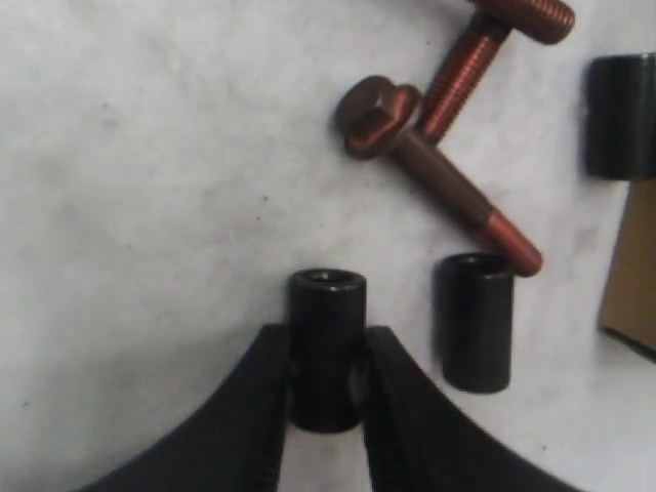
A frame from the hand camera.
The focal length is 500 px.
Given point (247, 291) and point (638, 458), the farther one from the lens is point (638, 458).
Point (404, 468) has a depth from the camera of 7.2 cm.
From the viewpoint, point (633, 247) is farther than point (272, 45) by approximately 4.7 cm.
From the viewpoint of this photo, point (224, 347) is 11.7 cm away.
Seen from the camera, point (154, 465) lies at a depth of 6.4 cm.
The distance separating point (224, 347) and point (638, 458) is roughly 17.0 cm.
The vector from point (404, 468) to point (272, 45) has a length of 8.3 cm.
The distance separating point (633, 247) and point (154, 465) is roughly 14.6 cm.
